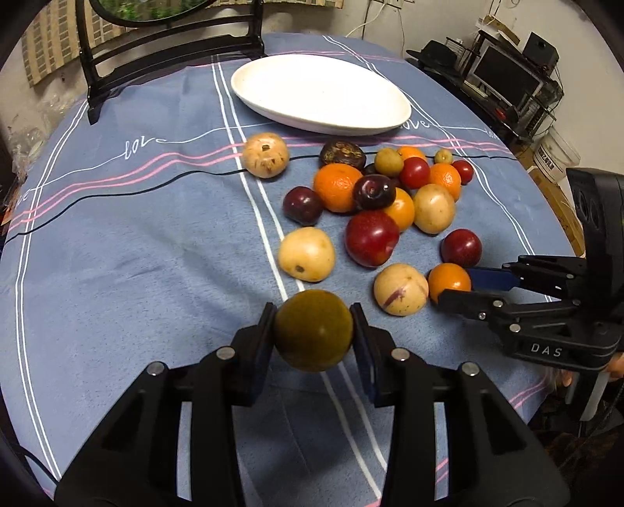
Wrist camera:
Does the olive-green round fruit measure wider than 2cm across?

Yes

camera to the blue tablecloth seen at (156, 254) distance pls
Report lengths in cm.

The blue tablecloth sits about 15.8cm away.

